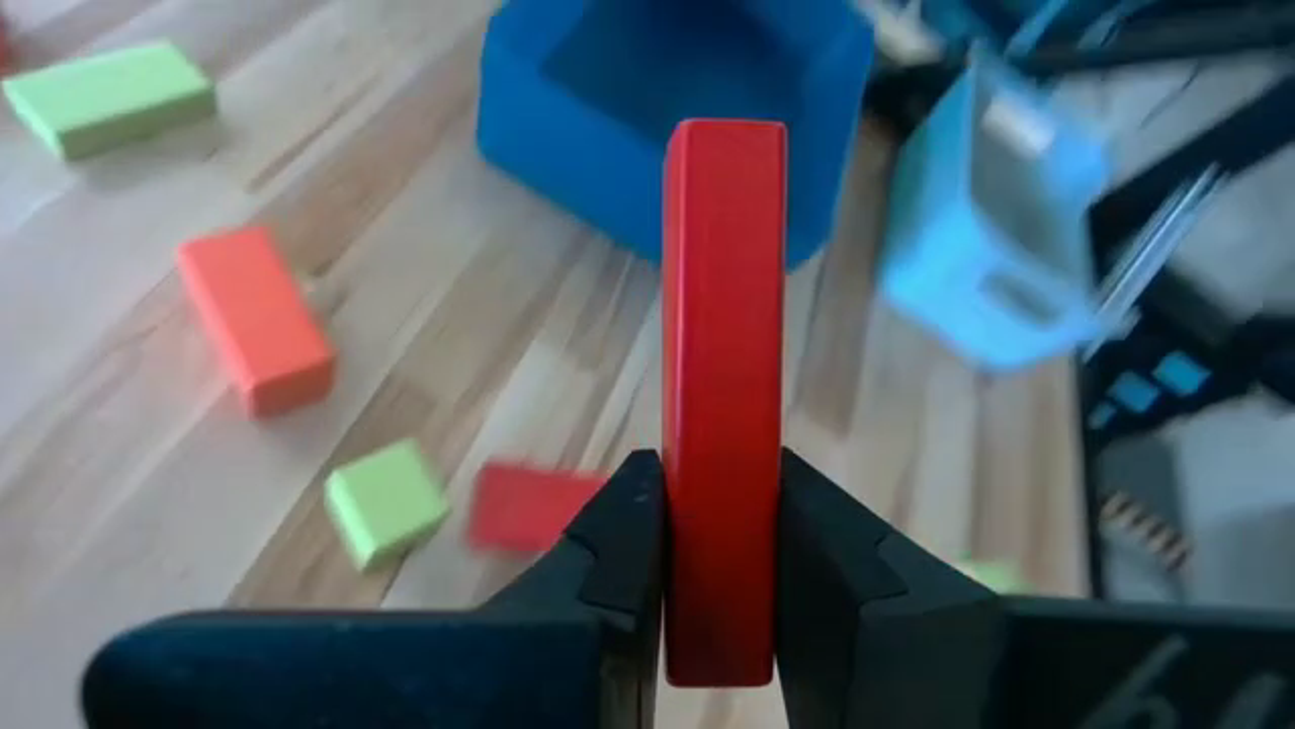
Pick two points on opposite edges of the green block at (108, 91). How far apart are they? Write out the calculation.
Physical size ≈ 3.5 cm
Edge pixels: (99, 55), (122, 141)
Apparent size = √((122 − 99)² + (141 − 55)²) = 89 px
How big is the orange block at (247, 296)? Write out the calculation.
Physical size ≈ 6.5 cm
Edge pixels: (216, 235), (302, 403)
Apparent size = √((302 − 216)² + (403 − 235)²) = 189 px
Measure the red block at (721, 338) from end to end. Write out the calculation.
Physical size ≈ 7.3 cm
Edge pixels: (715, 686), (726, 123)
Apparent size = √((726 − 715)² + (686 − 123)²) = 563 px
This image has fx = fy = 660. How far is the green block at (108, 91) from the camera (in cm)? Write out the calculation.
Depth = focal length × physical size ÷ apparent size = 660 × 3.5 ÷ 89 = 26.0 cm
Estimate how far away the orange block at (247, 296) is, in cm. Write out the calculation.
Depth = focal length × physical size ÷ apparent size = 660 × 6.5 ÷ 189 = 22.7 cm
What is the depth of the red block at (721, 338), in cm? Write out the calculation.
Depth = focal length × physical size ÷ apparent size = 660 × 7.3 ÷ 563 = 8.6 cm
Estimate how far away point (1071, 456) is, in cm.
43.9
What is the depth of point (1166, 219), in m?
0.493
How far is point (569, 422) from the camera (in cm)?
29.1
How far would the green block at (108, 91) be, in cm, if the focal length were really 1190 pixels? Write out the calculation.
Depth = focal length × physical size ÷ apparent size = 1190 × 3.5 ÷ 89 = 46.8 cm
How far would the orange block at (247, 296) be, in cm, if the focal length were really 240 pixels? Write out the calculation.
Depth = focal length × physical size ÷ apparent size = 240 × 6.5 ÷ 189 = 8.3 cm
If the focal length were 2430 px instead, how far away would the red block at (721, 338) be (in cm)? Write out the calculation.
Depth = focal length × physical size ÷ apparent size = 2430 × 7.3 ÷ 563 = 31.5 cm
